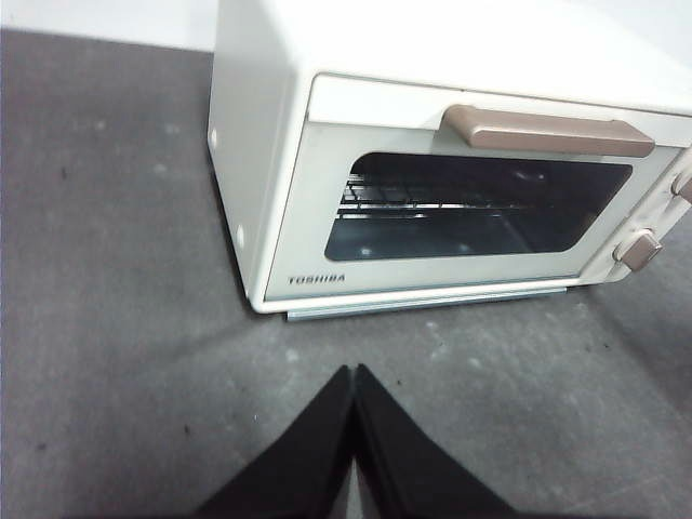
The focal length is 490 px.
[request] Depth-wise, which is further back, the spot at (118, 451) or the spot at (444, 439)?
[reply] The spot at (444, 439)
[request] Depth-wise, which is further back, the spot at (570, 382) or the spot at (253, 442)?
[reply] The spot at (570, 382)
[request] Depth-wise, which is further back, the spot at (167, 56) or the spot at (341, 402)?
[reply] The spot at (167, 56)
